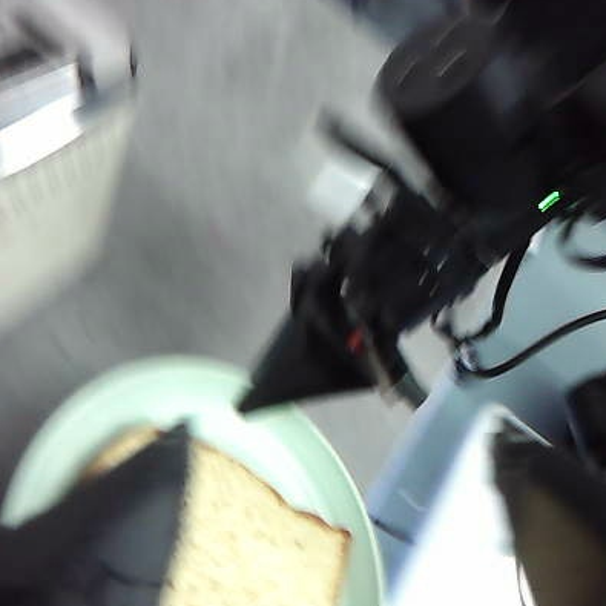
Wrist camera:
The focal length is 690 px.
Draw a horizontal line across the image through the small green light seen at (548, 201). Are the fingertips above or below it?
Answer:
The fingertips appear below the small green light seen at (548, 201) in the image.
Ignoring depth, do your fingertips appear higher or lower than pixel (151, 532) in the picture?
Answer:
The fingertips are higher in the picture.
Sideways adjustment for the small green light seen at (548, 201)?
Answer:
The lateral offset of the small green light seen at (548, 201) from the gripper fingertips is 84 mm to the right.
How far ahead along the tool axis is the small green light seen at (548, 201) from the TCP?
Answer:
Projected onto the approach axis, the distance from the fingertips to the small green light seen at (548, 201) comes to 165 mm.
